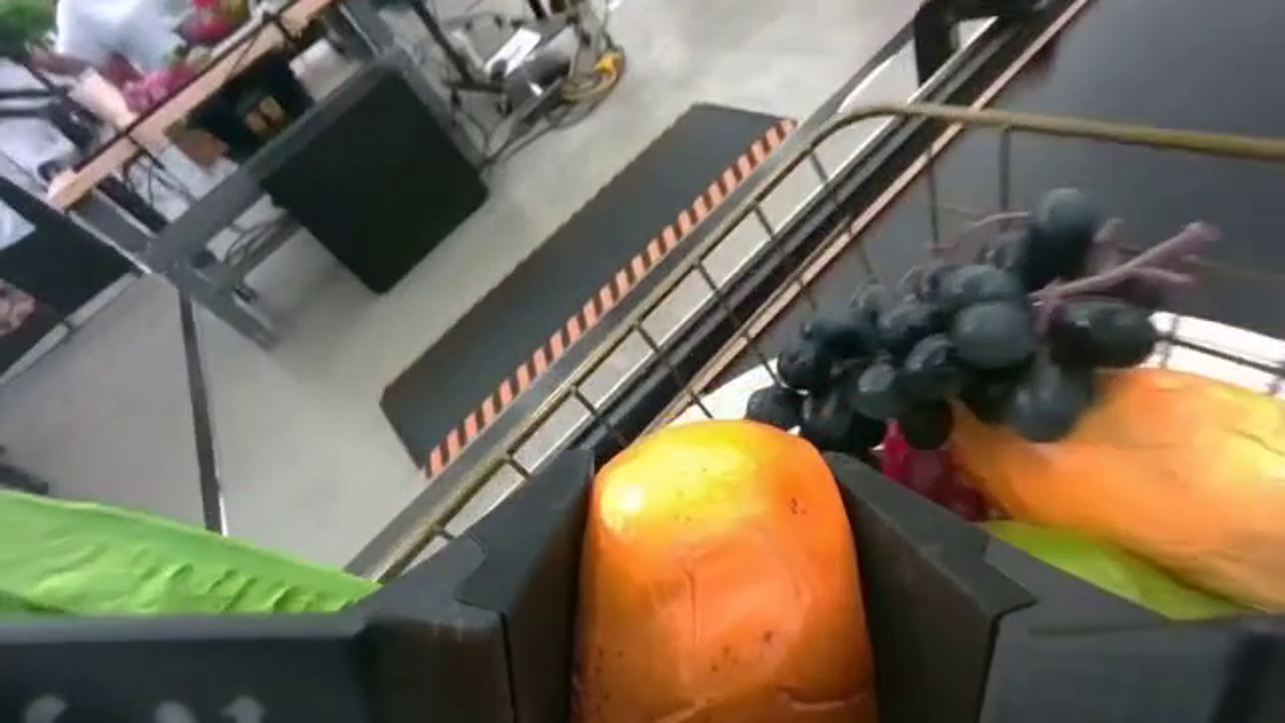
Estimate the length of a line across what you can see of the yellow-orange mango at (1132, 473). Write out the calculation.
Real span: about 4.7 cm
Endpoints: (1111, 538), (1167, 371)
Apparent span = sqrt((1167 - 1111)^2 + (538 - 371)^2) = 176 px
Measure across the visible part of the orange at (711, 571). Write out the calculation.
Real span: about 3.6 cm
Endpoints: (579, 571), (858, 571)
Apparent span = 858 - 579 = 279 px
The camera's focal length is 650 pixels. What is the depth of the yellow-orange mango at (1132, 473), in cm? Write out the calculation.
Depth = focal length * real span / apparent span = 650 * 4.7 / 176 = 17.4 cm
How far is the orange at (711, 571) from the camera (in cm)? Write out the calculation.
Depth = focal length * real span / apparent span = 650 * 3.6 / 279 = 8.4 cm
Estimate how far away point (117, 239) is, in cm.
227.0
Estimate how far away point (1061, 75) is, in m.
0.367
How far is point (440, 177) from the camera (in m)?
2.431
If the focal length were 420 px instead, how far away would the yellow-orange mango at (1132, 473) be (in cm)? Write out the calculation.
Depth = focal length * real span / apparent span = 420 * 4.7 / 176 = 11.2 cm
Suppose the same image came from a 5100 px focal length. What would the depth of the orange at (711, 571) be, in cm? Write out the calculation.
Depth = focal length * real span / apparent span = 5100 * 3.6 / 279 = 65.8 cm
